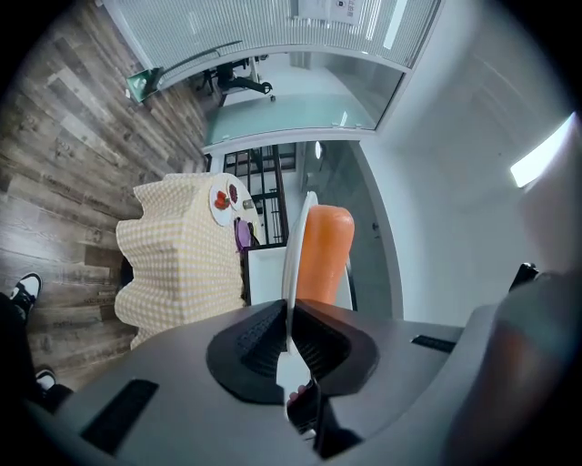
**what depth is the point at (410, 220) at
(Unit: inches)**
47.1 inches

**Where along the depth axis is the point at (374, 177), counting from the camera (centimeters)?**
132.7 centimeters

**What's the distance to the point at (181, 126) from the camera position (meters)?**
0.926 meters

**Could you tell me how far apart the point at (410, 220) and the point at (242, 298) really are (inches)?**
66.9 inches

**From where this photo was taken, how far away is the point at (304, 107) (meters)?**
1.355 meters

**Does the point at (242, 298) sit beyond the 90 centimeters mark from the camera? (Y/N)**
N

